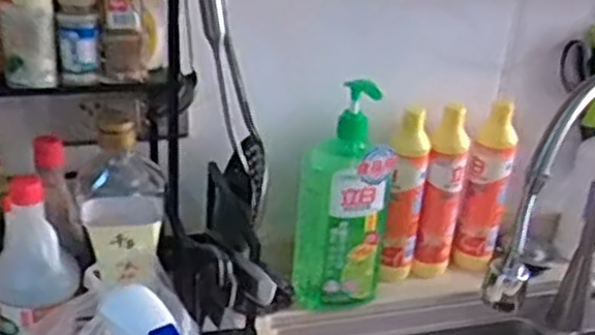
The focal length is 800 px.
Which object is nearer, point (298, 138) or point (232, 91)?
point (232, 91)

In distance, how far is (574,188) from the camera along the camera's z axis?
1.249 metres

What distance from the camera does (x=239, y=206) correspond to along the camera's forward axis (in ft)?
2.883

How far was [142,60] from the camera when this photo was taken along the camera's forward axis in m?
0.770

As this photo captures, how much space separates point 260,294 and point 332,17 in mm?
396

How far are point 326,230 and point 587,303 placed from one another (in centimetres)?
41.8

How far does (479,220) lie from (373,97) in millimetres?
288

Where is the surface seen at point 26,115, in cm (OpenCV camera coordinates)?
(-31.3, -5.9, 91.8)

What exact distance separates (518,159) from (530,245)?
5.44 inches

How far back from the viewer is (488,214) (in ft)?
3.623

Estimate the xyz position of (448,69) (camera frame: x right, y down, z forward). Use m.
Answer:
(0.201, -0.128, 1.082)

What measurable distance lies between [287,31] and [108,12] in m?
0.233

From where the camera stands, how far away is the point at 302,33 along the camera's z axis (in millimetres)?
946

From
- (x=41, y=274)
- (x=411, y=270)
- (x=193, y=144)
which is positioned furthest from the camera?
(x=411, y=270)

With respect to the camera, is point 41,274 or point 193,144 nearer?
point 41,274

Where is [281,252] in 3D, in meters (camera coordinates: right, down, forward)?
(-0.021, 0.111, 1.026)

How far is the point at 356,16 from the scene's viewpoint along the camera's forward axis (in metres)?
0.985

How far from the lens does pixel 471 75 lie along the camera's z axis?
3.599 ft

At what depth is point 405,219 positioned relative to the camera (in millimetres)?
1034

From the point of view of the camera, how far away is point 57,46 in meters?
0.753

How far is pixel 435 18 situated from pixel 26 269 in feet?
1.920

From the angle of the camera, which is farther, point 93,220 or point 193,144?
point 193,144

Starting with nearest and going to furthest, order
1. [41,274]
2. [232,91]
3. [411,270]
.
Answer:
[41,274] → [232,91] → [411,270]
